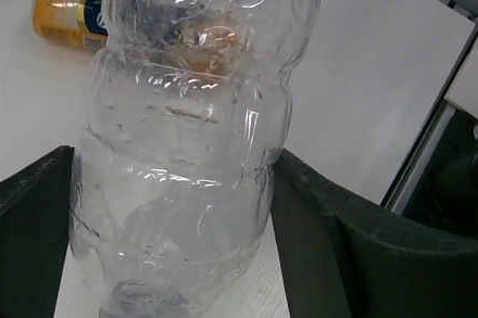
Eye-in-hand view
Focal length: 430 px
* **left or right from the jaws to the bottle near (x=208, y=14):** right
* **the bottle near (x=208, y=14) forward distance from tips along the approach axis (cm):** 1.0
